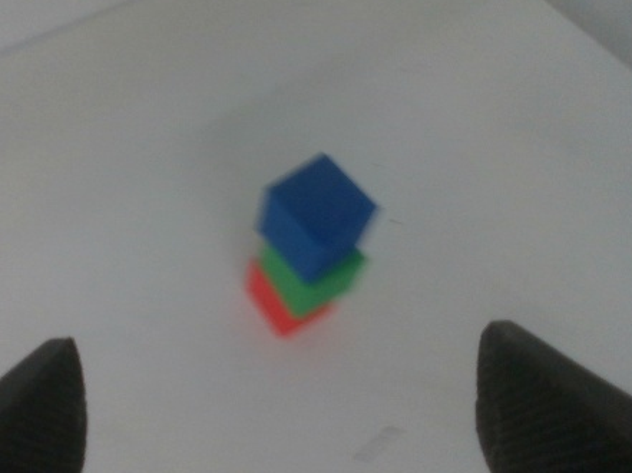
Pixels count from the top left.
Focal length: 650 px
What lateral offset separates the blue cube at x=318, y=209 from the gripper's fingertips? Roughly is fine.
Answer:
For the blue cube at x=318, y=209: 3 cm to the right.
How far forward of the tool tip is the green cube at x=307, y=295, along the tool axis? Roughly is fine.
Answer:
Approximately 28 cm.
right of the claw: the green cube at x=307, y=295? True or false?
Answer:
true
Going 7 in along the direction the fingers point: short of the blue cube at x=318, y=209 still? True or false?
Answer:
true
